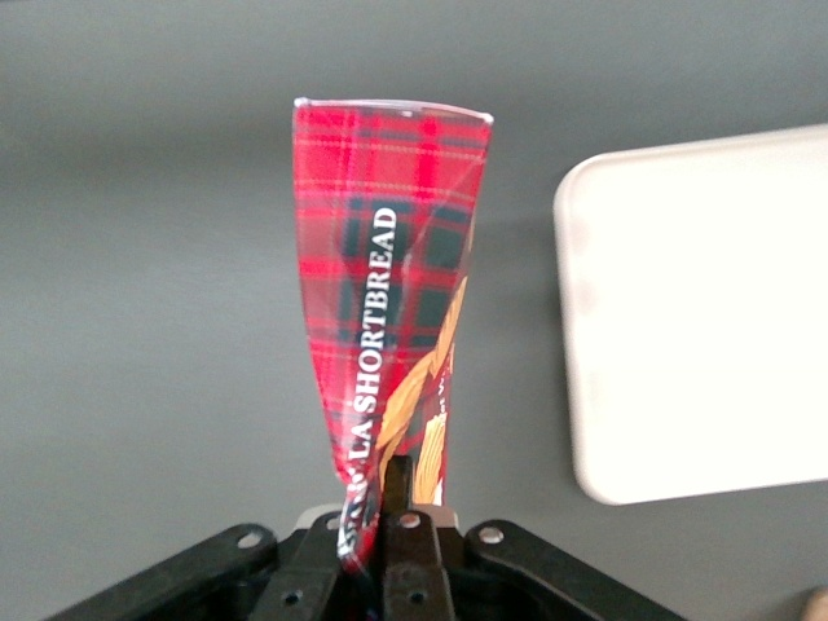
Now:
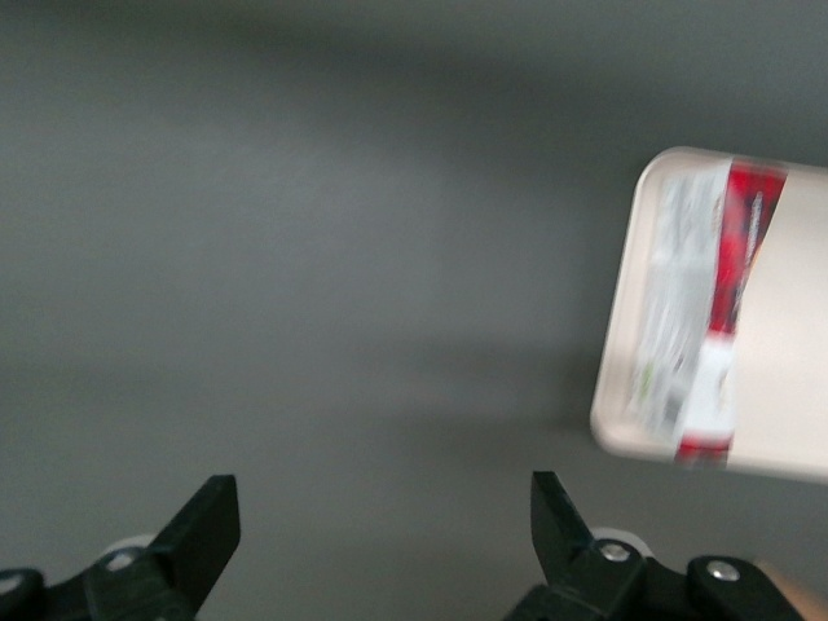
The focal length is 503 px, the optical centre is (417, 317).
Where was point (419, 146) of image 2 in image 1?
hidden
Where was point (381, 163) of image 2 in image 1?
[260, 254]
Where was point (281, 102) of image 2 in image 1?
[133, 219]
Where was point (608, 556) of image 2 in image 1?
on the gripper
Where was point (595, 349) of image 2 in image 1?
[559, 391]
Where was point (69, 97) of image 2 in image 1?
out of view
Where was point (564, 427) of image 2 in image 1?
[549, 484]
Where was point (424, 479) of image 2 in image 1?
hidden
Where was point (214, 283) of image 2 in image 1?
[121, 432]
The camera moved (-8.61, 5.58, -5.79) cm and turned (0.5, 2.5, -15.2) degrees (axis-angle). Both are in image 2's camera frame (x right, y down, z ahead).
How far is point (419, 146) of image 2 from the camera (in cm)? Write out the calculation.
Match in image 1: hidden, so can't triangulate
Depth ≈ 42.6 cm
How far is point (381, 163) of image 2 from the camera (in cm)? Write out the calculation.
Match in image 1: (260, 254)
Lens distortion: small
Without the rotation = (260, 254) rotated by (-0.5, -2.5, 15.2) degrees = (258, 215)
Parallax in x = 258 - 381 = -123 px
Pixels from centre = 258 - 417 = -159 px
Depth = (focal length · move right - pixels from centre · move ahead) / parallax = (503 · (-8.61) - (-159) · (-5.79)) / (-123) = (-4330.83 - 920.61) / (-123) = -5251.44 / (-123) = 42.7 cm
